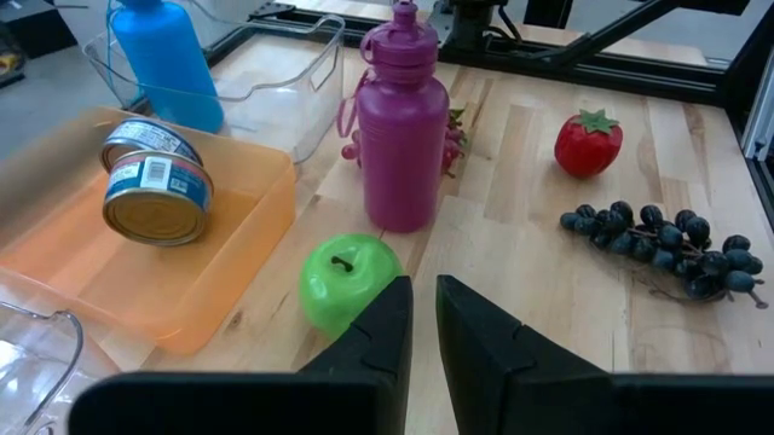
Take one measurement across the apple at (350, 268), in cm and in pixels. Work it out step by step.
True size ≈ 7.6 cm
Edges: (305, 315), (380, 239)
Size in pixels = √((380 - 305)² + (315 - 239)²) = 107 px
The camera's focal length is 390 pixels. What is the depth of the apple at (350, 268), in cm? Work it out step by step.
Depth = focal length × true size / size in pixels = 390 × 7.6 / 107 = 27.7 cm
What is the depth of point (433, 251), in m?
0.369
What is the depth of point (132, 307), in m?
0.329
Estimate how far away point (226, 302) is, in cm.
31.9
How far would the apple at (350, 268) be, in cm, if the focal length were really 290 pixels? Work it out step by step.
Depth = focal length × true size / size in pixels = 290 × 7.6 / 107 = 20.6 cm
